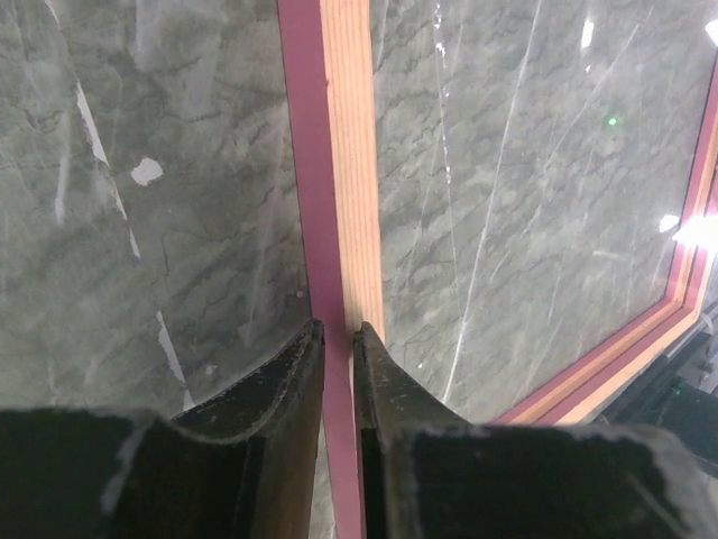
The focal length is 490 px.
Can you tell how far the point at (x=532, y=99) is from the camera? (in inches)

That's 8.1in.

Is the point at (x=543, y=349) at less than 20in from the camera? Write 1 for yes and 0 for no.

1

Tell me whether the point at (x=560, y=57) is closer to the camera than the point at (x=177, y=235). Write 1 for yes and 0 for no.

0

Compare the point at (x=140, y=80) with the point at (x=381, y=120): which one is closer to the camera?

The nearer one is the point at (x=140, y=80).

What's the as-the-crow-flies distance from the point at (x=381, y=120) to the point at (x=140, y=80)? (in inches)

I'd say 3.0in.

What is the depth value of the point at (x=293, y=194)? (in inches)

I'd estimate 5.8in.

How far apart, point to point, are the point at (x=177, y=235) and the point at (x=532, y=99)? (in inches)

Roughly 6.2in in a straight line.

